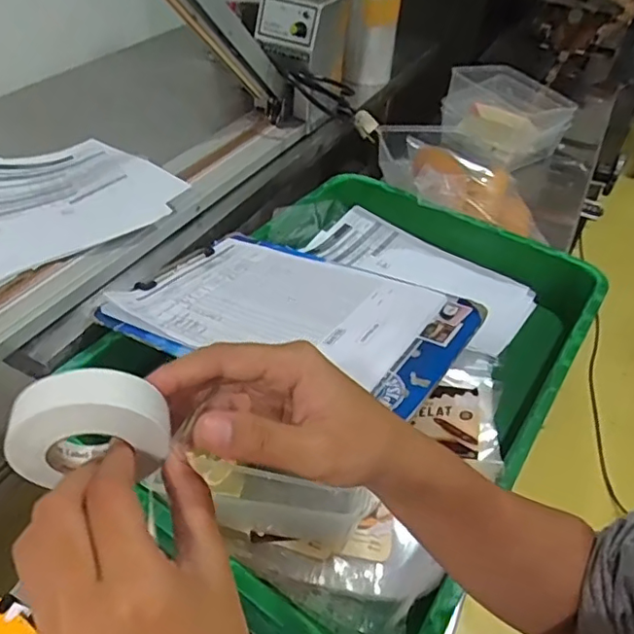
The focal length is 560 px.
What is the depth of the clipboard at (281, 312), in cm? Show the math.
Edges: (112, 294), (440, 381)
True size: about 35.3 cm
Size in pixels = sqrt((440 - 112)^2 + (381 - 294)^2) = 339 px
Depth = focal length * true size / size in pixels = 560 * 35.3 / 339 = 58.3 cm
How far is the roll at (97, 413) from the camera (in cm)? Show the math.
Edges: (5, 430), (170, 430)
True size: about 6.8 cm
Size in pixels = 170 - 5 = 165 px
Depth = focal length * true size / size in pixels = 560 * 6.8 / 165 = 23.1 cm
